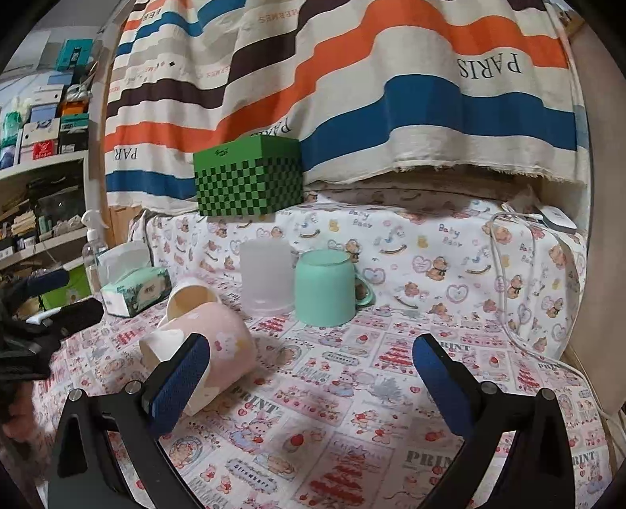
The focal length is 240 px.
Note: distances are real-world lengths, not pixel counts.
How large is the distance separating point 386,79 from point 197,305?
1.254 feet

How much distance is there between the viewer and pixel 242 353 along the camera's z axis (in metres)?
0.198

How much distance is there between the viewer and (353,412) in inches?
7.21

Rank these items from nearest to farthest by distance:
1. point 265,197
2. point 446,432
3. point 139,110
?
1. point 446,432
2. point 265,197
3. point 139,110

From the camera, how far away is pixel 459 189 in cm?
37.4

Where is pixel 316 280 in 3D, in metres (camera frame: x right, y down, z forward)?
(0.004, 0.033, 0.314)

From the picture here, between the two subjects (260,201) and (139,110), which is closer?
(260,201)

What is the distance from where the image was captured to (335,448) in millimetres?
147

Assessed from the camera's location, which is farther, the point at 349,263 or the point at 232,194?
the point at 232,194

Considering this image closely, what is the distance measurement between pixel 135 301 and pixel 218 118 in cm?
44.3

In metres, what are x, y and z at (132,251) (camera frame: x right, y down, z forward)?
(-0.357, -0.011, 0.387)

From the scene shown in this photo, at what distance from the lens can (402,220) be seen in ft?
1.056

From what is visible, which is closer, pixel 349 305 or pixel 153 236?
pixel 349 305

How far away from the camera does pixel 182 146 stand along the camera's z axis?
0.488 metres

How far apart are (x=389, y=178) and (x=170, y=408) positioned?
0.454 m

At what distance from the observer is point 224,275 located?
49.3 centimetres

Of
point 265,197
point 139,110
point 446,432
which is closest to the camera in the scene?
point 446,432

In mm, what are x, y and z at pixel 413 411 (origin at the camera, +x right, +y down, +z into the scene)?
(91, 142, 174)

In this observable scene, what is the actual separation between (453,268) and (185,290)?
36.4 cm

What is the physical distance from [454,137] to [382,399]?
0.983 feet

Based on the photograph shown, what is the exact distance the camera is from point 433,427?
0.152 meters

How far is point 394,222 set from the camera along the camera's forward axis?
32.8cm

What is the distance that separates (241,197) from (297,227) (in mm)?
111
